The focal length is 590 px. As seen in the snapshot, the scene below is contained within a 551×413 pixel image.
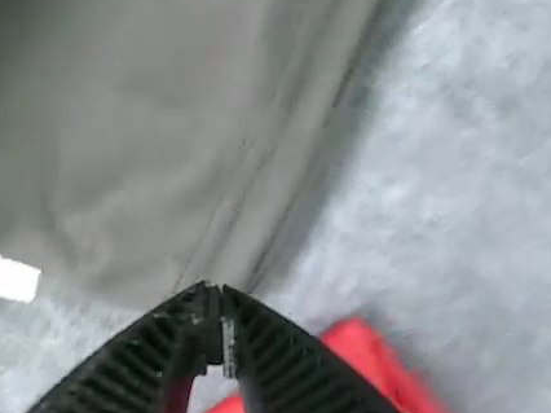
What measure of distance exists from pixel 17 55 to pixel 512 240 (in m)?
0.173

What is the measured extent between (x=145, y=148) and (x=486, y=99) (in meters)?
0.109

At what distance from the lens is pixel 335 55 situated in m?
0.179

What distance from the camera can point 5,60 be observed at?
180mm

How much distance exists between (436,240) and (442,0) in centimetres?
7.8

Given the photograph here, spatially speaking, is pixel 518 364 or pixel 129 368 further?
pixel 518 364

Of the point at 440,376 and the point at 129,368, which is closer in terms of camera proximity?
the point at 129,368

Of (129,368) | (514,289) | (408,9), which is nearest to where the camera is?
(129,368)

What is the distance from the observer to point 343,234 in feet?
0.672

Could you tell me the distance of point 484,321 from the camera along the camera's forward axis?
8.64 inches

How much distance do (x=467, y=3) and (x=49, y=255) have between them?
160 millimetres

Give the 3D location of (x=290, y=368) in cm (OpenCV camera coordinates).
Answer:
(0.3, 2.9, 10.6)

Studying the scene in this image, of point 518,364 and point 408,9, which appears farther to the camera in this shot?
point 518,364

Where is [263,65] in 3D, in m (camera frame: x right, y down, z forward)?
(-0.004, -0.043, 0.181)

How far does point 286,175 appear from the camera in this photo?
0.196 m

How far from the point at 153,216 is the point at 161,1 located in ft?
0.229

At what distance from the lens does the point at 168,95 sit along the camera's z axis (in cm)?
18.4

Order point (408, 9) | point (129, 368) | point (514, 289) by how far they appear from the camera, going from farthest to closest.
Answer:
1. point (514, 289)
2. point (408, 9)
3. point (129, 368)

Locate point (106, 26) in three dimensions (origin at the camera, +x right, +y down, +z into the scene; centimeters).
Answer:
(-5.0, -5.3, 17.6)

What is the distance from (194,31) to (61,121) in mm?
52

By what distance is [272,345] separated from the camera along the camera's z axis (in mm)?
114

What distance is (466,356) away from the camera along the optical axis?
8.89 inches

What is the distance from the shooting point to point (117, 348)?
0.350ft
